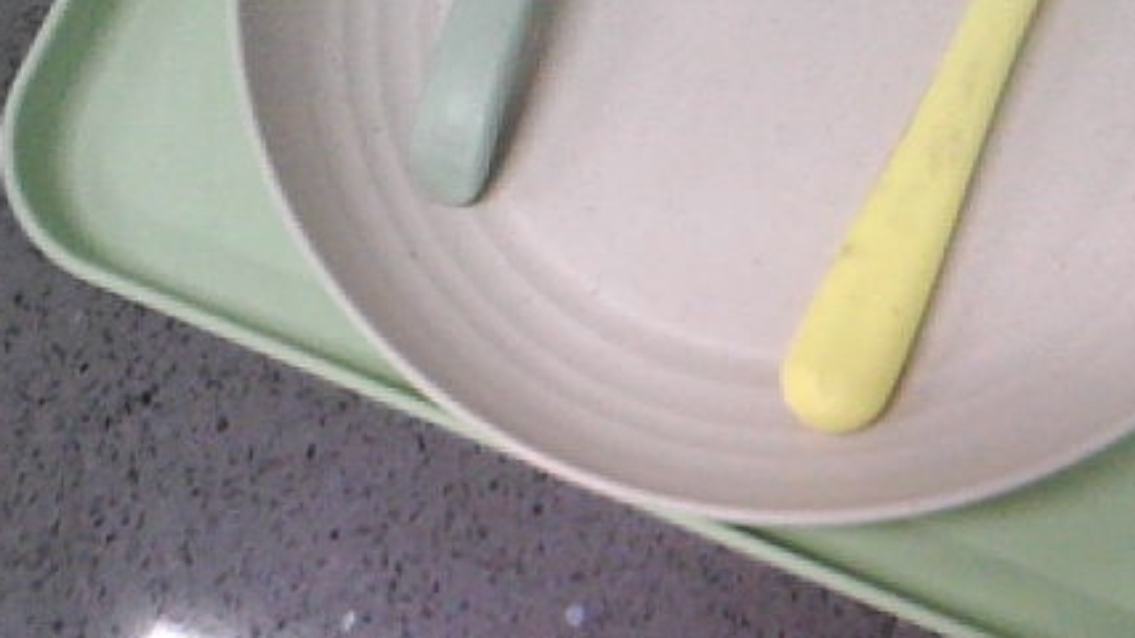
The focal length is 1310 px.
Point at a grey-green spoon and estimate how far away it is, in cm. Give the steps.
Location: (485, 51)
Opposite edges: (442, 24), (533, 55)
Apparent span = √((533 - 442)² + (55 - 24)²) = 96 px
True span ≈ 1.9 cm
Distance from the camera = focal length × true span / apparent span = 1310 × 1.9 / 96 = 25.9 cm
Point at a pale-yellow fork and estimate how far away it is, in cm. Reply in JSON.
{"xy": [944, 158], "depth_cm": 26.8}
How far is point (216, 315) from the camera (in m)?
0.274
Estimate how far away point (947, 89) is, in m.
0.270
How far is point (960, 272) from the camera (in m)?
0.272
